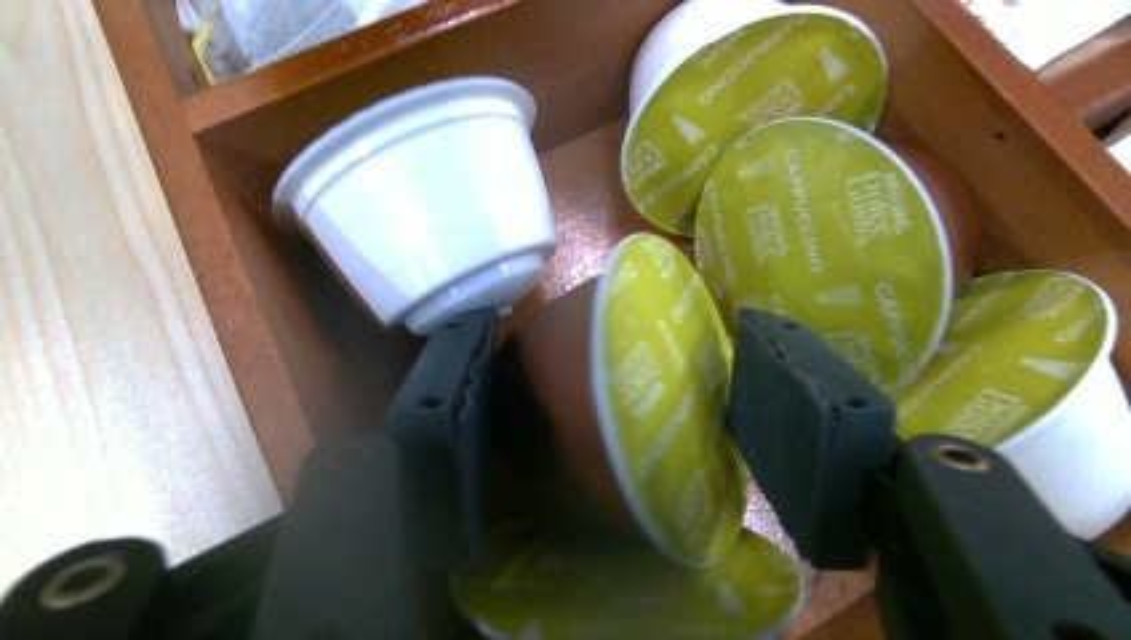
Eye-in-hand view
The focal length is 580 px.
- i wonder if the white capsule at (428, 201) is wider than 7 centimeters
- no
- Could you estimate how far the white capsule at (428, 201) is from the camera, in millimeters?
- approx. 94 millimeters
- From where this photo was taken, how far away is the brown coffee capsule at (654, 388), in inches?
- approx. 3.2 inches
